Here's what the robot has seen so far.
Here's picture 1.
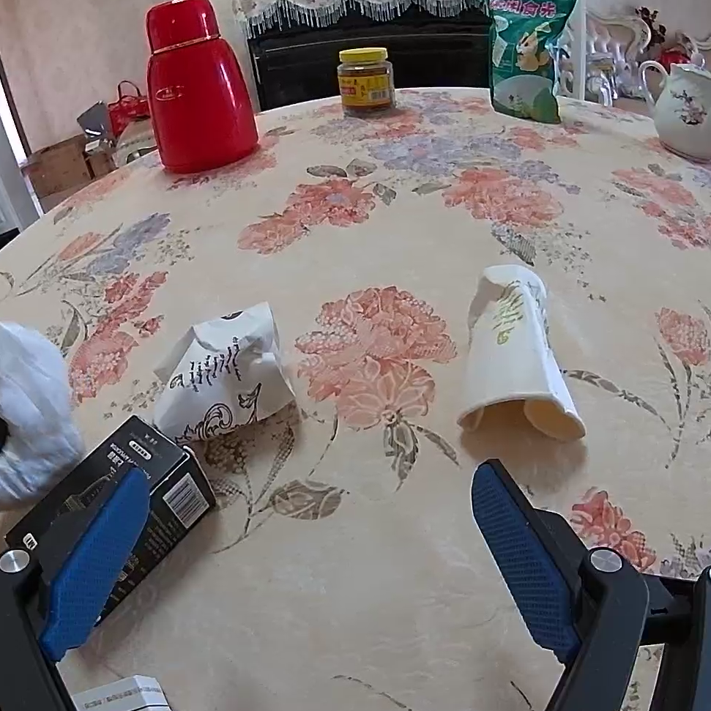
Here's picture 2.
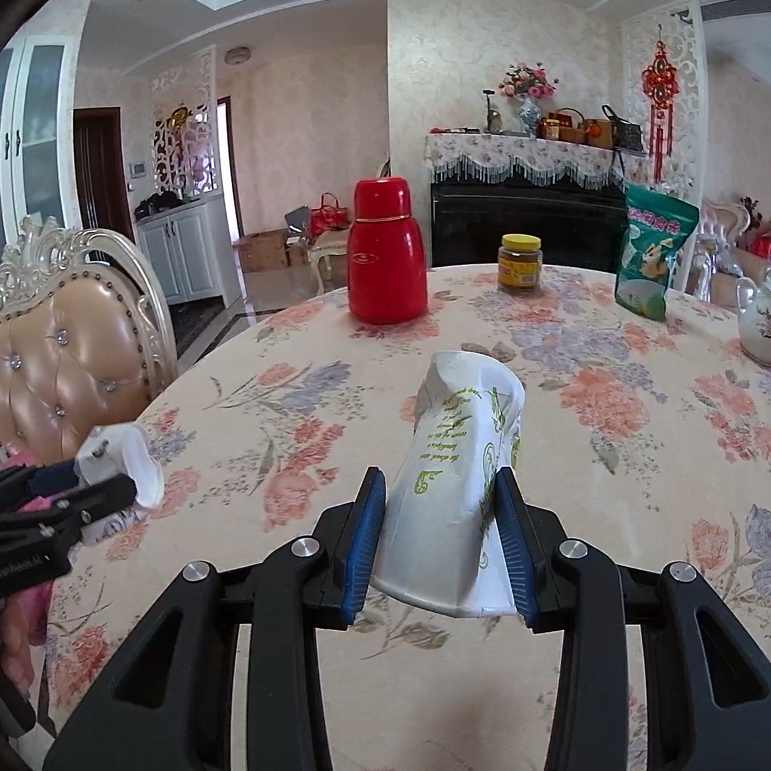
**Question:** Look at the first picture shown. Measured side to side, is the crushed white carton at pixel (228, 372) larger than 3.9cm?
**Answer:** yes

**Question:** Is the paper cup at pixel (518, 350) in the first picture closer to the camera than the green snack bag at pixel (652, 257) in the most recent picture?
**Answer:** yes

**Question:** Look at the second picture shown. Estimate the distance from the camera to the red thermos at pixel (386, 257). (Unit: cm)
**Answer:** about 54.2cm

